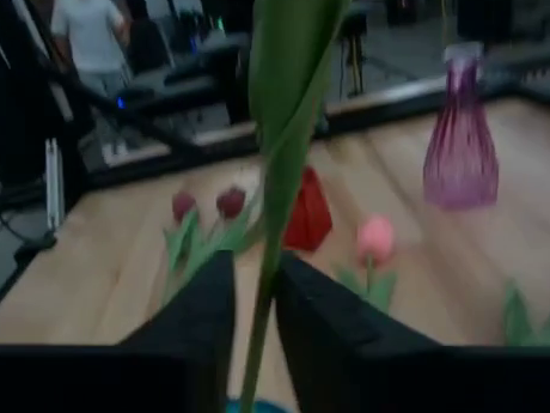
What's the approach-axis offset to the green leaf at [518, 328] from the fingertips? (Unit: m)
Approx. 0.111 m
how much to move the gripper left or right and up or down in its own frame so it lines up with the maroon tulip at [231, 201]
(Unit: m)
Right: 0.002 m, down: 0.116 m
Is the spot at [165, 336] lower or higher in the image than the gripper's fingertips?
Lower
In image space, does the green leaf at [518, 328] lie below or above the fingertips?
Below
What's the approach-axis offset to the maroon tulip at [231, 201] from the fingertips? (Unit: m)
Approx. 0.354 m
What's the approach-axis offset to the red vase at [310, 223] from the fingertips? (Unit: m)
Approx. 0.249 m
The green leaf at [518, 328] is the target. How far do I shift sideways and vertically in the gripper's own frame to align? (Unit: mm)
Right: 185 mm, down: 112 mm
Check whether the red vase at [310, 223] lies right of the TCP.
Yes
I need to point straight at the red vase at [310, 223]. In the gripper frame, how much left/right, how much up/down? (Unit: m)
Right: 0.076 m, down: 0.098 m
